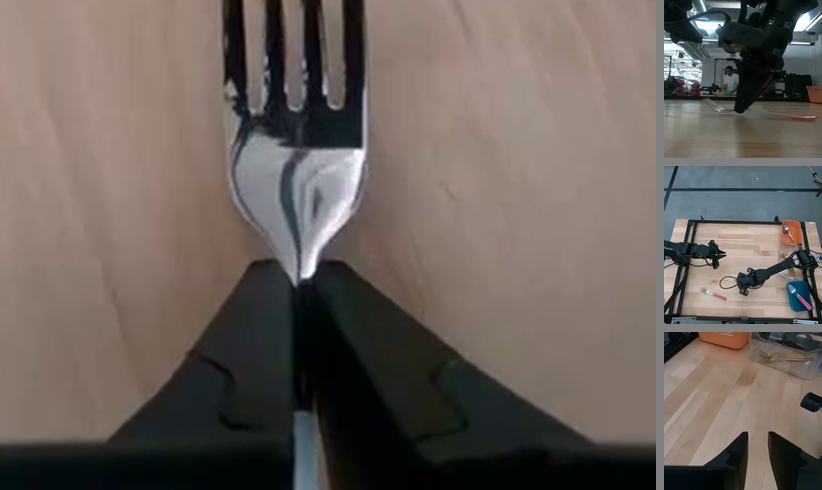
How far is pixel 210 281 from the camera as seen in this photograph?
0.372 ft

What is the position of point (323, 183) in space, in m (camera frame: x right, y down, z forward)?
(-0.001, -0.009, 0.107)

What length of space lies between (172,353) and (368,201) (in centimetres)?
3.9

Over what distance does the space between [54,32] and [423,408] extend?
8.3cm

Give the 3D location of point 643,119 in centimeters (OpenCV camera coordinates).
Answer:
(4.7, -1.9, 11.6)

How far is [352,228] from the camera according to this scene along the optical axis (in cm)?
11.4

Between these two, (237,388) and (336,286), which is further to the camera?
(336,286)

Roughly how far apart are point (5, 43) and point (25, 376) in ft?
0.177

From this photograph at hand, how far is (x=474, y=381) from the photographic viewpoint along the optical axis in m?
0.074

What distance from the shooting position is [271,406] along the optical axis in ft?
0.220

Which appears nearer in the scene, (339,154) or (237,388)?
(237,388)

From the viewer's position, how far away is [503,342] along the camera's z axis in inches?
4.58

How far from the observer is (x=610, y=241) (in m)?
0.117

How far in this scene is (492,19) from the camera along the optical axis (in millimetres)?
114

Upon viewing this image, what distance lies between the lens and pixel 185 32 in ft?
0.366

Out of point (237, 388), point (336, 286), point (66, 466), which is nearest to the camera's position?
point (66, 466)

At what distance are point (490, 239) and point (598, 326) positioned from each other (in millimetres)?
21

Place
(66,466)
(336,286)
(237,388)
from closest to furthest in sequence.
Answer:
(66,466) → (237,388) → (336,286)

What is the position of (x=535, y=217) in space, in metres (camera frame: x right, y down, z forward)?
(0.031, -0.004, 0.116)

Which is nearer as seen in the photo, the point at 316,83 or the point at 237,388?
the point at 237,388

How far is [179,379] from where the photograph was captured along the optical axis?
7.2 centimetres

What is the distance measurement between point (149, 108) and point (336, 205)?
0.033 meters

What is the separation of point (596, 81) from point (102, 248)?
0.080 metres
